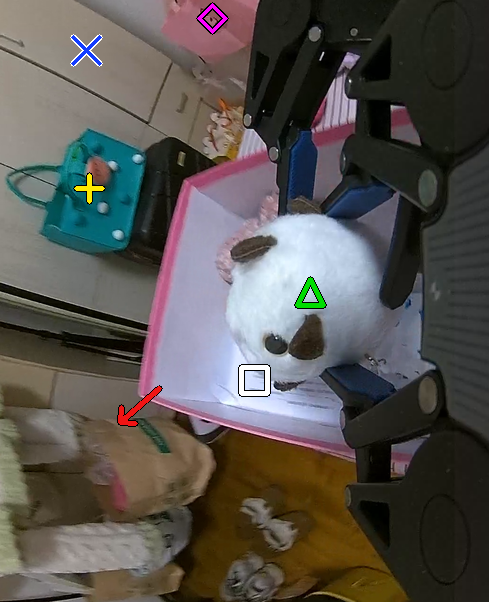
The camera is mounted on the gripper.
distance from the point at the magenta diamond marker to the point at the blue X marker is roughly 42.0 centimetres
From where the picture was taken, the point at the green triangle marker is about 12.0 centimetres away.
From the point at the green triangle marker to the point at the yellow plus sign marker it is 79.2 centimetres.
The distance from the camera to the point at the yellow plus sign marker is 75.5 centimetres.
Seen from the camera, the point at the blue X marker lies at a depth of 85.0 centimetres.
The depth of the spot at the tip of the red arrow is 97.2 centimetres.
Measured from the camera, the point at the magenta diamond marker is 81.8 centimetres away.
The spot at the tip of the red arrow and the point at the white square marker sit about 80.2 centimetres from each other.
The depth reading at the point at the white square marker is 32.7 centimetres.
